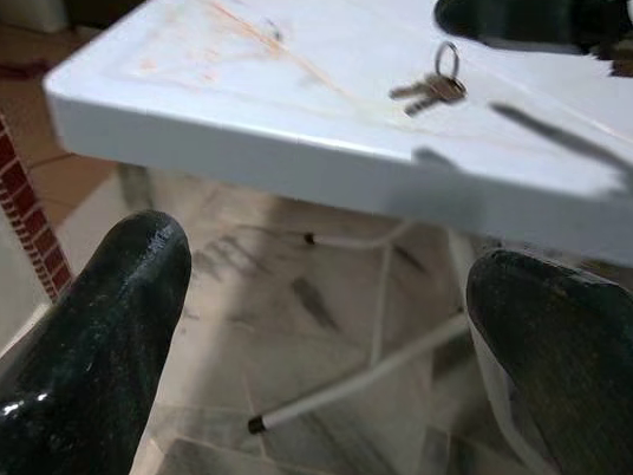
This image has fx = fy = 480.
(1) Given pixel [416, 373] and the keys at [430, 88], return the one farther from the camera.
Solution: pixel [416, 373]
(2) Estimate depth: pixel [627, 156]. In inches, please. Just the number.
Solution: 11.0
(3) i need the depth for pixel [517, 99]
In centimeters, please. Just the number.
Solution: 31.9
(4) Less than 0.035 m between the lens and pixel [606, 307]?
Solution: no
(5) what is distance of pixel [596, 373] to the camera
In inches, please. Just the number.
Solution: 2.7
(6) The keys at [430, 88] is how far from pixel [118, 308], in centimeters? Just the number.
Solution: 29.3
